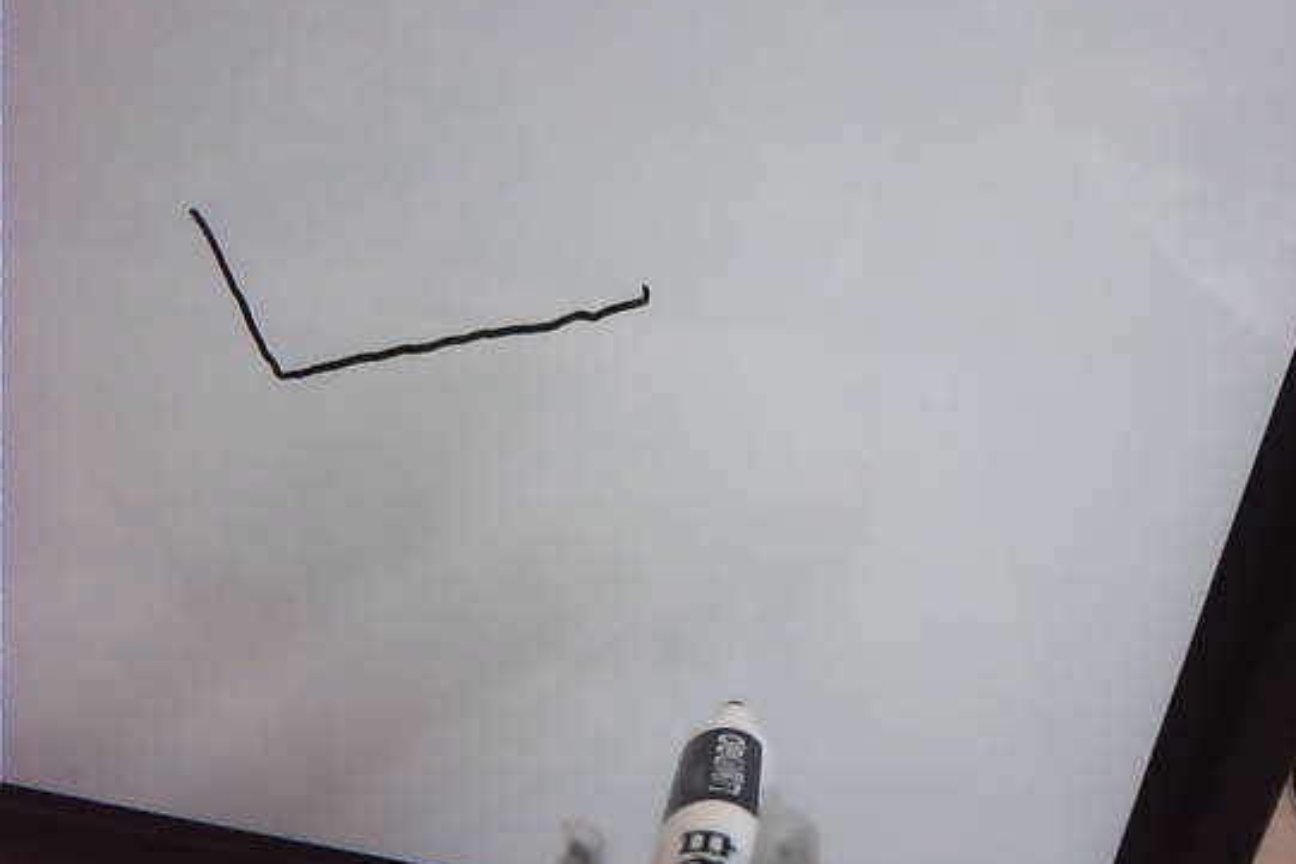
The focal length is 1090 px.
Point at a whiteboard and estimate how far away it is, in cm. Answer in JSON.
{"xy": [842, 238], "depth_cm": 29.4}
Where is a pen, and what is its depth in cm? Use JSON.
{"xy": [715, 834], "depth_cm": 10.2}
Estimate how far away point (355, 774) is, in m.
0.383
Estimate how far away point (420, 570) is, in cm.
34.9
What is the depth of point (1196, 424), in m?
0.304
